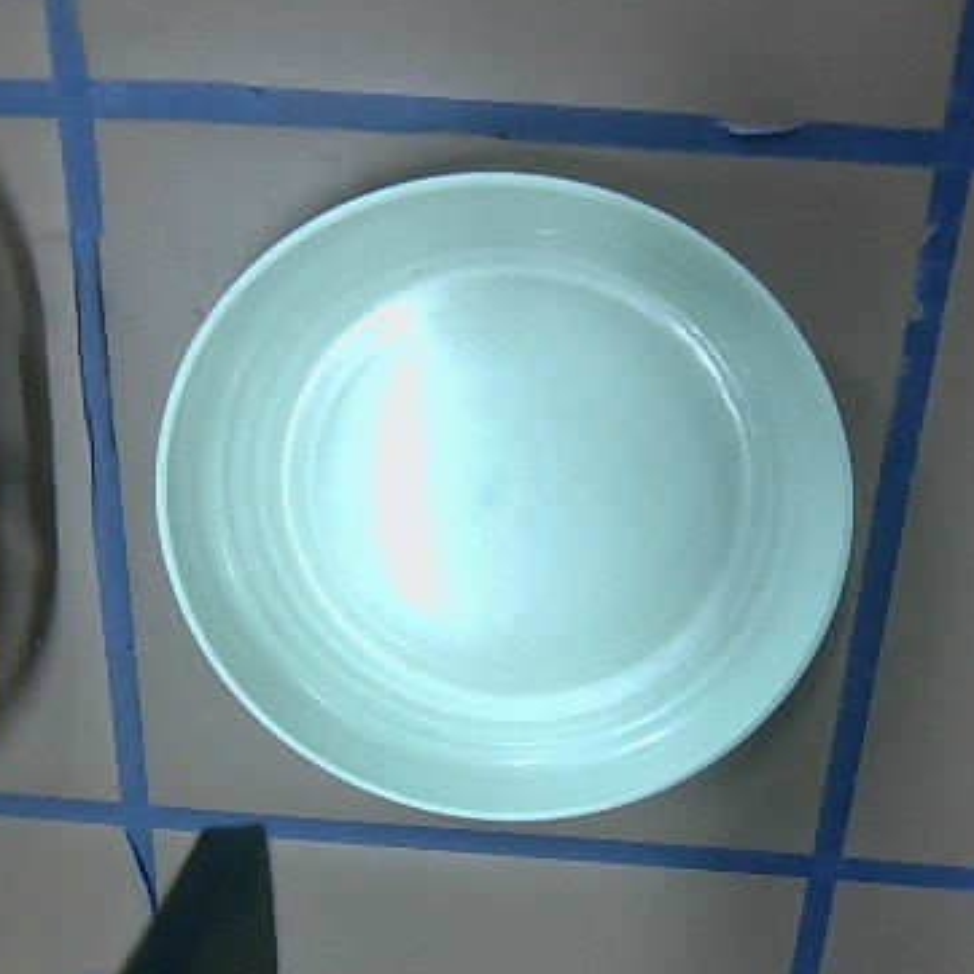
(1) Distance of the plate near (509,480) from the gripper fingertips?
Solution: 9in
